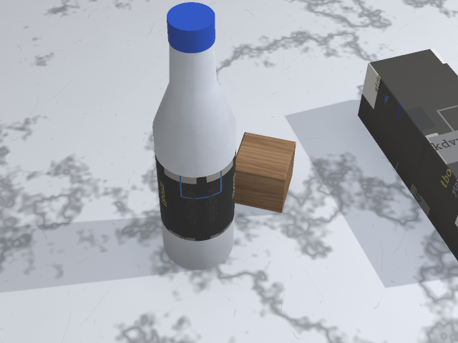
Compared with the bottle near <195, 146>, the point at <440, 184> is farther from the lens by 11 centimeters.
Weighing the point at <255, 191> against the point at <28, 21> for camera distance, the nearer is the point at <255, 191>.
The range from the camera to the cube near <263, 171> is 60 centimeters.
